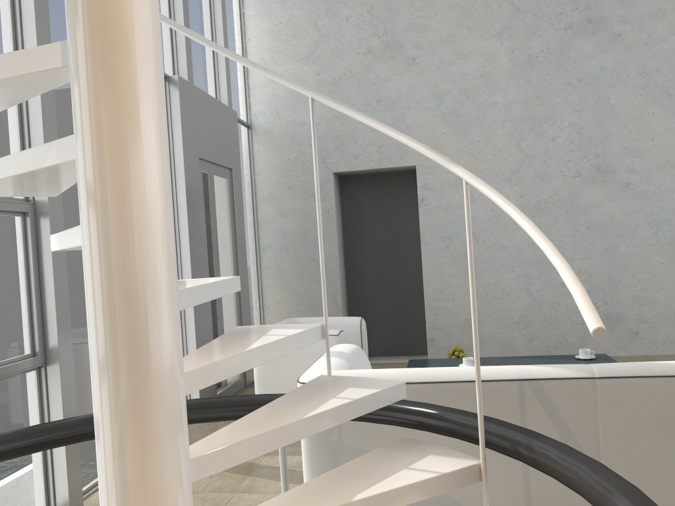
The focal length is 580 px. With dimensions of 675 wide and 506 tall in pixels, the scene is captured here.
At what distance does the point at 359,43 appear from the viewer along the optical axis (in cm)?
630

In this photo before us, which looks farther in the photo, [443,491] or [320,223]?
[320,223]

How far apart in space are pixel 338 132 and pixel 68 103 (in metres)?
3.43

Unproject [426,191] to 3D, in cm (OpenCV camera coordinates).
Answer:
(94, -66, 621)

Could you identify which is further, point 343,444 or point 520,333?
point 520,333

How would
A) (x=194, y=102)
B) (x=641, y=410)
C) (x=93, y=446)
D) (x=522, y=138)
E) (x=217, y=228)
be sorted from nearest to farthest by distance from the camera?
(x=641, y=410)
(x=93, y=446)
(x=194, y=102)
(x=217, y=228)
(x=522, y=138)

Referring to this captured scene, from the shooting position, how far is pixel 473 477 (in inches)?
70.2

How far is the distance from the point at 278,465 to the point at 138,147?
272 centimetres

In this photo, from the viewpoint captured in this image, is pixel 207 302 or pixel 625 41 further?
pixel 625 41

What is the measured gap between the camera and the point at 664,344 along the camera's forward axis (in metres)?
5.84

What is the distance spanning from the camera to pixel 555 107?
5.97 metres

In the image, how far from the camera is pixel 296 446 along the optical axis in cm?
383

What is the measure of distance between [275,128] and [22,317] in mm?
4093

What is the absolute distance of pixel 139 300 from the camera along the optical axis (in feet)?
4.06

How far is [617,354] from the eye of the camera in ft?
19.4

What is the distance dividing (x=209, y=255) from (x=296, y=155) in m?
1.91

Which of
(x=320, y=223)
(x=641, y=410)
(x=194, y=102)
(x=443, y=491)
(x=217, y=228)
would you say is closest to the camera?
(x=443, y=491)

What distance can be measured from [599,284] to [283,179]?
3490 millimetres

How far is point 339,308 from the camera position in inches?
252

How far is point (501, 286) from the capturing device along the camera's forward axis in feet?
20.0

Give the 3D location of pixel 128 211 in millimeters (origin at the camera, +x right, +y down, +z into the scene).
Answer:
(-441, -87, 1233)

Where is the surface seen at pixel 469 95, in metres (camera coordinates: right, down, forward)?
(1.38, -1.64, 6.11)

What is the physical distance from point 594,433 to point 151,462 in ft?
6.28
